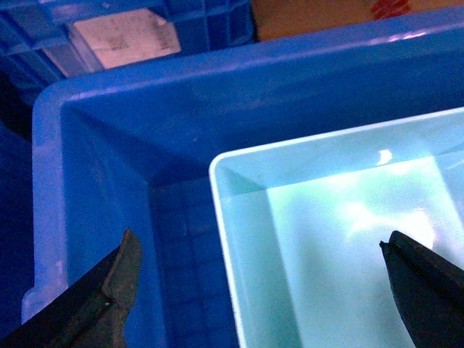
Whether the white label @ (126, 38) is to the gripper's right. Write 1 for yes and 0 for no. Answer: 0
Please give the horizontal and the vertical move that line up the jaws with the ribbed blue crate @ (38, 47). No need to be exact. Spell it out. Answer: two hundred sixteen millimetres left; thirty-five millimetres up
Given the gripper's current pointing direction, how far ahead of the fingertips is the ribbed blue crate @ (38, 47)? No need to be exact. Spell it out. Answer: two hundred sixty millimetres
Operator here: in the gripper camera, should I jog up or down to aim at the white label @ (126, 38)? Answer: up
